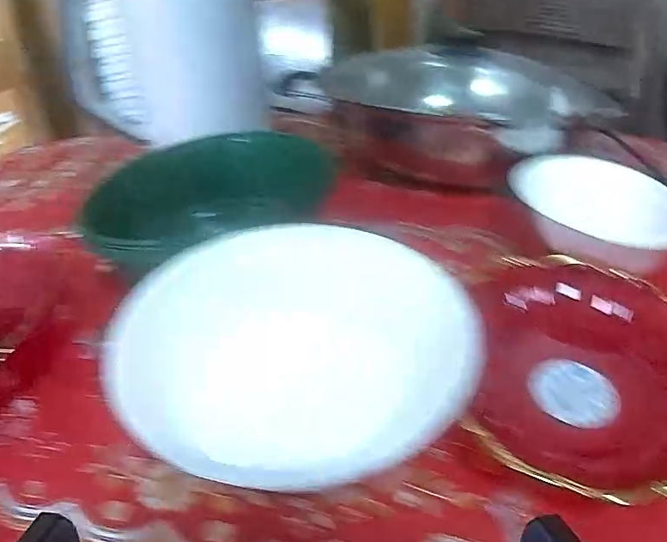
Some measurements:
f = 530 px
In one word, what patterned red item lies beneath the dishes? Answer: Tablecloth
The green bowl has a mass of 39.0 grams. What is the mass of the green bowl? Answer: 39.0 grams
For this image, is the lidded steel pan at pixel <461, 118> less than 9 inches away from the camera? Reply YES or NO. Answer: NO
I need to know: is the green bowl at pixel <203, 196> over 30 inches from the camera? Reply YES or NO. Answer: NO
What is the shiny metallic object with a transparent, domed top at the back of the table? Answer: The object is a pan with a lid.
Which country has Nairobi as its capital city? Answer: Kenya
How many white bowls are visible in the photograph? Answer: Two white bowls are visible in the photograph.
